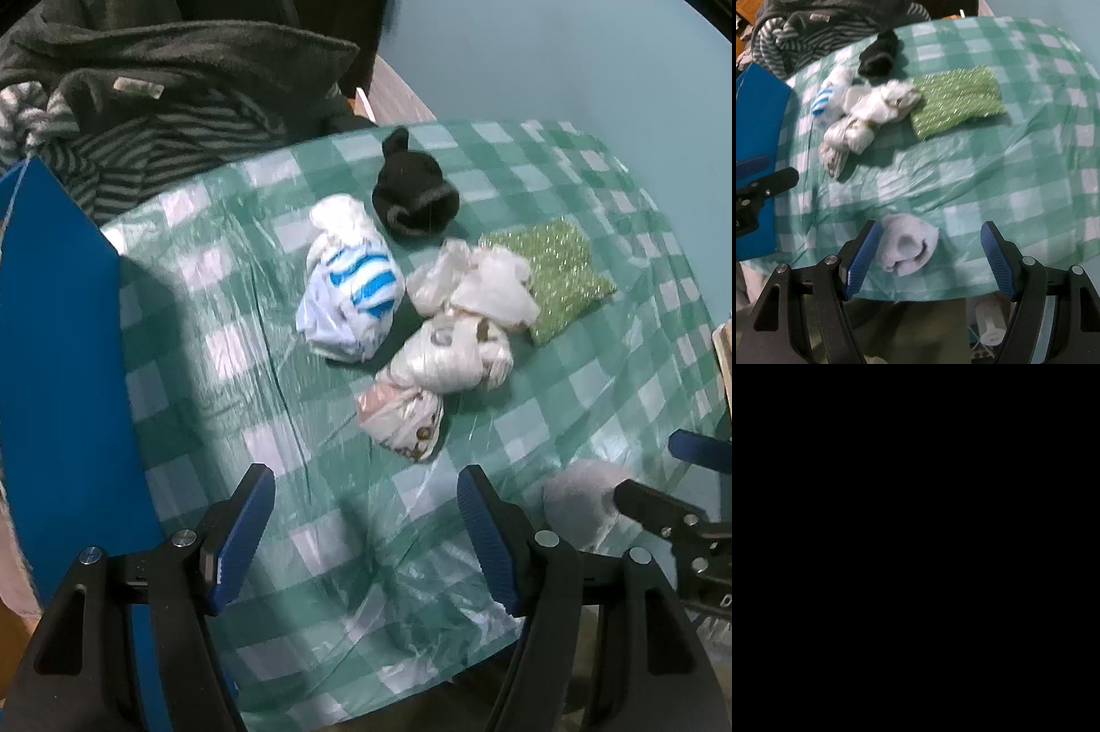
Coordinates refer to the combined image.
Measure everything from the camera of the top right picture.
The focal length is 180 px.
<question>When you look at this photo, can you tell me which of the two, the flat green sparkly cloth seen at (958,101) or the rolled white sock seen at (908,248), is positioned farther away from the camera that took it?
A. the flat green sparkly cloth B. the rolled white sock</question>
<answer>A.</answer>
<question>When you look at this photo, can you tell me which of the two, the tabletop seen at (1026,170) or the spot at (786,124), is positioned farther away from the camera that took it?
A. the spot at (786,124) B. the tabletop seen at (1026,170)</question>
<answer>A.</answer>
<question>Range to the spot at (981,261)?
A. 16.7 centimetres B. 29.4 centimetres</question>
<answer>A.</answer>
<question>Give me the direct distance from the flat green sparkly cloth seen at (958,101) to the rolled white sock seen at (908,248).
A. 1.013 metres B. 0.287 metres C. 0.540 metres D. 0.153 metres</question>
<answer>D.</answer>
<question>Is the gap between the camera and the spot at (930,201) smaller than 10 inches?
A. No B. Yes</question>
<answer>B.</answer>
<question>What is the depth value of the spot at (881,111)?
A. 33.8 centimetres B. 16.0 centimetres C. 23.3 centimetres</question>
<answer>B.</answer>
